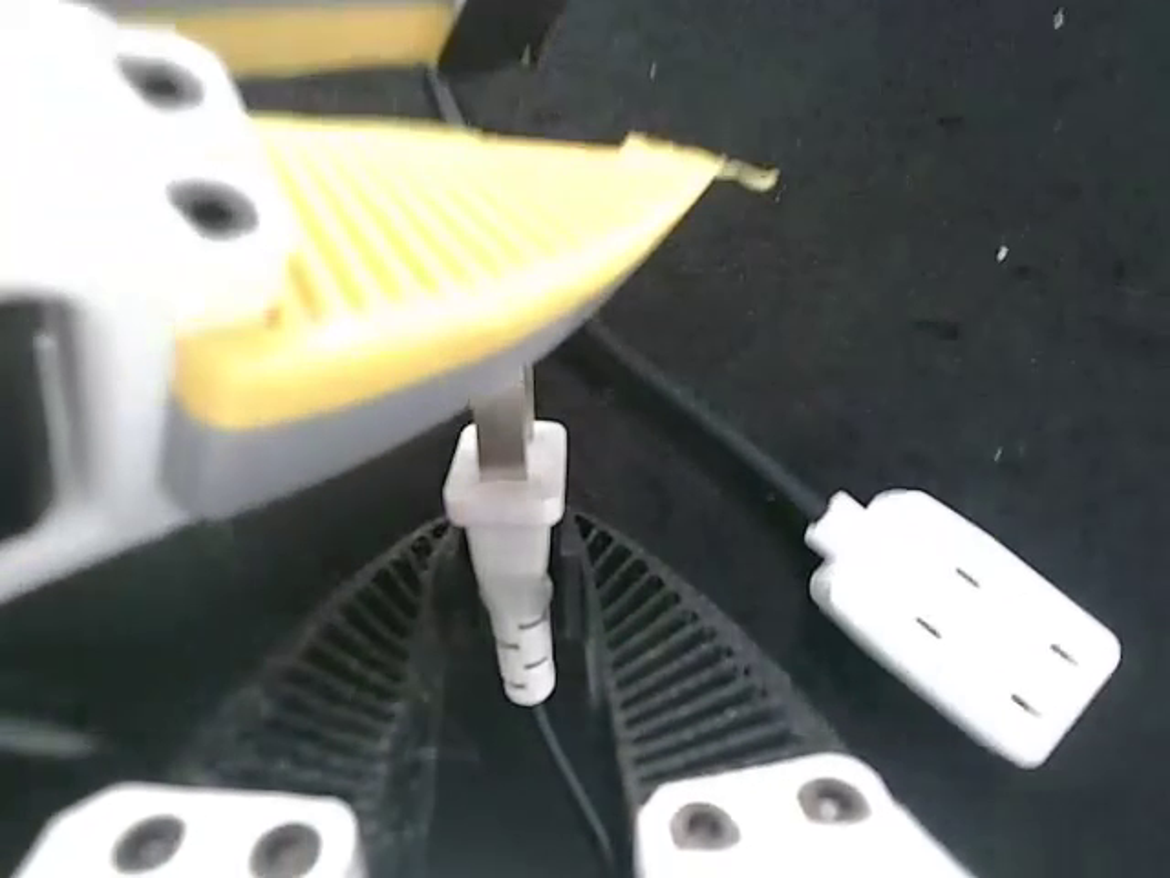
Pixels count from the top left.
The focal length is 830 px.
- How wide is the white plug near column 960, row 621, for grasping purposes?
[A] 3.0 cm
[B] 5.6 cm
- A
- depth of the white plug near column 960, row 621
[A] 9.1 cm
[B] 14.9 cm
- B
